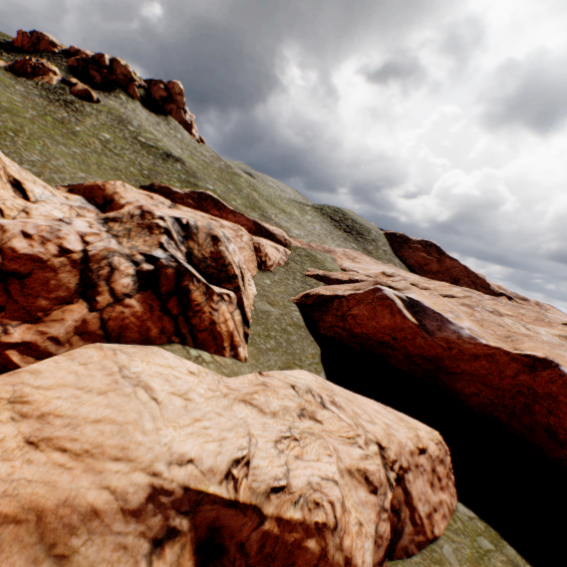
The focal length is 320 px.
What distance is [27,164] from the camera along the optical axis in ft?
83.4

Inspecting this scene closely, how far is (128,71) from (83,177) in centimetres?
3820

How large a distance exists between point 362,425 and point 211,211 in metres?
28.6

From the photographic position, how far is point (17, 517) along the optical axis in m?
6.97

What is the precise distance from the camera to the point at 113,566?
706 centimetres

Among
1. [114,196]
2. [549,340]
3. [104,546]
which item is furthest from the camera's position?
[549,340]

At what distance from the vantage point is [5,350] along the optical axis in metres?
10.6

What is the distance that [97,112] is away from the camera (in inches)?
1812

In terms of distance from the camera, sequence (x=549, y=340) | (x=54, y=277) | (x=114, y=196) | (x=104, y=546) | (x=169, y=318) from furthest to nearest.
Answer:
(x=549, y=340) → (x=114, y=196) → (x=169, y=318) → (x=54, y=277) → (x=104, y=546)

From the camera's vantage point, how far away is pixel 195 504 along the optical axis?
824 centimetres

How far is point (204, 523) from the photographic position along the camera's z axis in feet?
26.5

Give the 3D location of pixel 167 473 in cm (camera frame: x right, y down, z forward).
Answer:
(-324, 533, 860)

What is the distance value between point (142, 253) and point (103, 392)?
7177 mm

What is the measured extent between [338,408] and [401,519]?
486 centimetres

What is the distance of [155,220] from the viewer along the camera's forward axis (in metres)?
16.9

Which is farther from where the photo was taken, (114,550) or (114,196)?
(114,196)

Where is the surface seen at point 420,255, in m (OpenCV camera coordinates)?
(27.75, -5.54, 66.38)

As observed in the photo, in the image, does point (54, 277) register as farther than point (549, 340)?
No

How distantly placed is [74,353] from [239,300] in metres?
9.62

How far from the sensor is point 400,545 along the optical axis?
12.5 metres

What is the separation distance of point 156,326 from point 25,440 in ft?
22.2

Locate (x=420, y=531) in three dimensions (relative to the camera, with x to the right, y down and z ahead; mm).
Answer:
(5767, 10540, 13332)

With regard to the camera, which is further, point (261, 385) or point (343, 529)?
point (261, 385)
